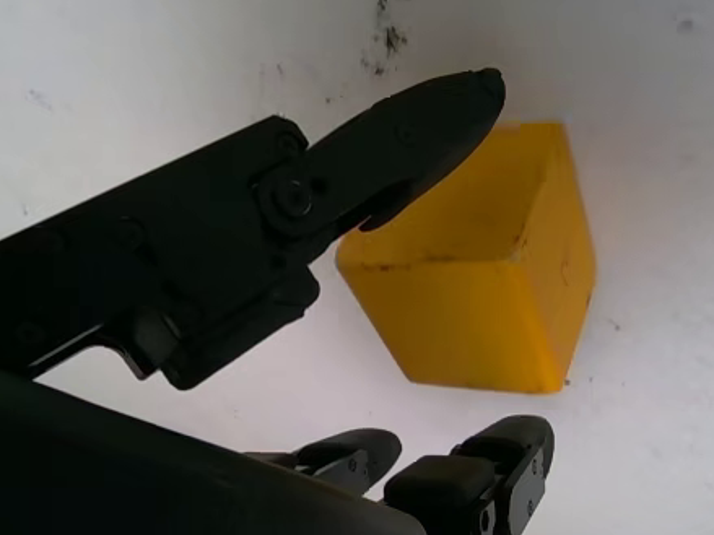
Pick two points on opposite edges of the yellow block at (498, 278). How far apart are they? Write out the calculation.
Real span ≈ 6.4 cm
Edge pixels: (394, 357), (584, 215)
Apparent span = √((584 - 394)² + (357 - 215)²) = 237 px
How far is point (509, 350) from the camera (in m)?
0.157
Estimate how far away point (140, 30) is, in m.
0.191
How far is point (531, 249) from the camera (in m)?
0.140
